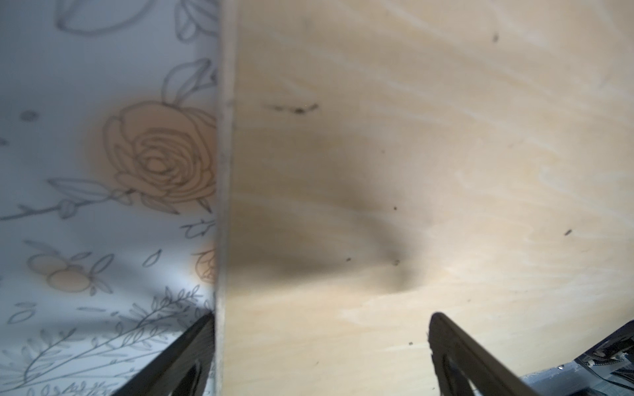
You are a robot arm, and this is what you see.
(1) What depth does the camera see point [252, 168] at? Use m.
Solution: about 0.061 m
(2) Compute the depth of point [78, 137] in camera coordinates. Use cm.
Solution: about 4.9 cm
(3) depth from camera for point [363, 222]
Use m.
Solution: about 0.080 m
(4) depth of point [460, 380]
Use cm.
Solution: about 8.0 cm
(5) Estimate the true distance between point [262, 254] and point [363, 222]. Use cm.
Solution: about 3.7 cm
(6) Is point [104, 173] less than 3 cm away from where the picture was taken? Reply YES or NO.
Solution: NO
